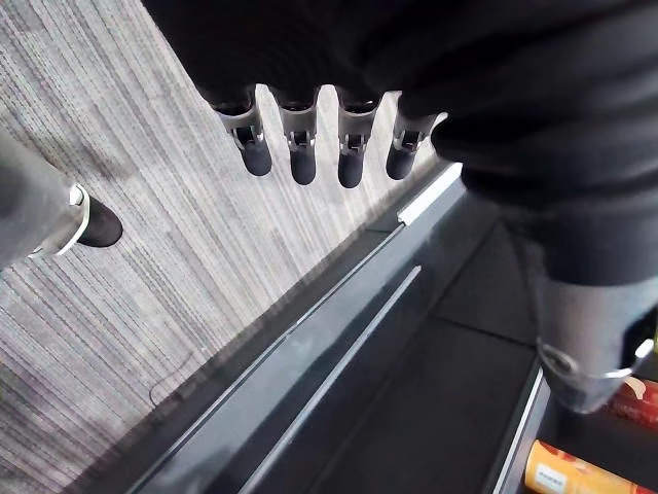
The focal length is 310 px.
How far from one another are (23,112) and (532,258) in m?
0.594

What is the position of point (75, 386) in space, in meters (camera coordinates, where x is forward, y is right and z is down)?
(0.469, -0.393, 0.195)

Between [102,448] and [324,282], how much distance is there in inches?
18.66

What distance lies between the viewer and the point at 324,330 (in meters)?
0.632

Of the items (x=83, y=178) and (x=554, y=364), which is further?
(x=83, y=178)

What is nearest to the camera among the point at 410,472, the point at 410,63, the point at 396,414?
the point at 410,63

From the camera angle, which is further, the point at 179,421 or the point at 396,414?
the point at 396,414

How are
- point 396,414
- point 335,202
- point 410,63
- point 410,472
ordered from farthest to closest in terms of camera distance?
point 335,202, point 396,414, point 410,472, point 410,63

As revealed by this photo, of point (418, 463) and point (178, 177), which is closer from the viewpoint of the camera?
point (178, 177)

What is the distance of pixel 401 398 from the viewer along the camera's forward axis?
0.725 meters

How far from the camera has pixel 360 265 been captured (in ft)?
2.282

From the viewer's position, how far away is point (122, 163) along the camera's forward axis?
486 mm

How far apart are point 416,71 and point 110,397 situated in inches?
24.99

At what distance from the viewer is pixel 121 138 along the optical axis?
482 mm

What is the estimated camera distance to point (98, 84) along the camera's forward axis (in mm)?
456

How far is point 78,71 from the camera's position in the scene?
0.439 metres

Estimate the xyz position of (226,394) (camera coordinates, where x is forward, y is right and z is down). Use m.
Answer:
(0.503, -0.178, 0.221)

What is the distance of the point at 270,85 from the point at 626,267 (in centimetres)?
9.4

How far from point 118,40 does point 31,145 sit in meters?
0.199

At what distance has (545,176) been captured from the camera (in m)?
0.061

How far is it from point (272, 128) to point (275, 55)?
0.637m

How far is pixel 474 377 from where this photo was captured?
0.695m

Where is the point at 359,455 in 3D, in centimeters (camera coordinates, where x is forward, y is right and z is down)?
(66.2, 4.5, 41.9)
